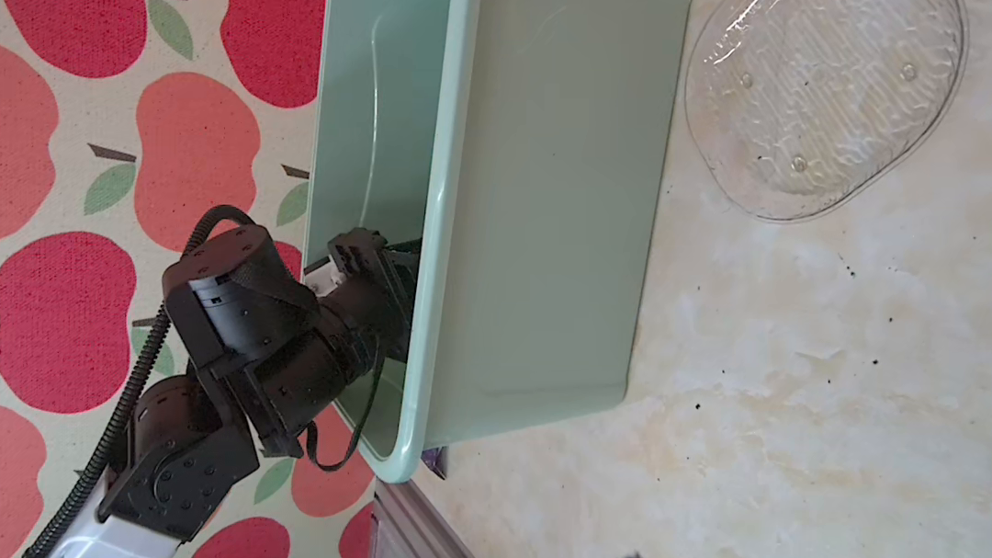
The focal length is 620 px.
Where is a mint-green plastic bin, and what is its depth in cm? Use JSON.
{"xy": [506, 24], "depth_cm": 33.9}
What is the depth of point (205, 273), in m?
0.350
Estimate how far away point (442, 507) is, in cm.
70.3
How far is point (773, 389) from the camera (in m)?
0.360
